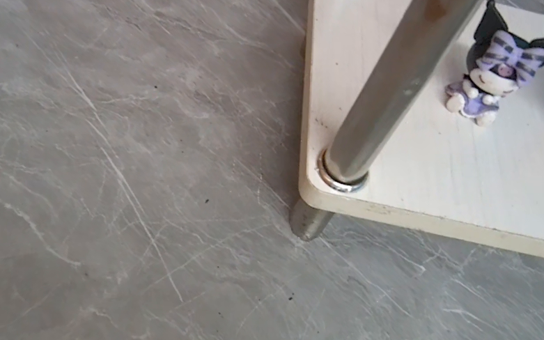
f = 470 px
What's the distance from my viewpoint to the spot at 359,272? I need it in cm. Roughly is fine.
32
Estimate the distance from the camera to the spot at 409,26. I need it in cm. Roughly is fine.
20
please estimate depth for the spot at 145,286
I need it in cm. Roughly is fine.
27
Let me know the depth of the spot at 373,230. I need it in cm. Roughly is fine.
34
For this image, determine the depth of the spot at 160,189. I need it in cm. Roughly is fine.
31
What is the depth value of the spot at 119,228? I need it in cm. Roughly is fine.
29
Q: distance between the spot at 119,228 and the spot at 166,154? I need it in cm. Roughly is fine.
6
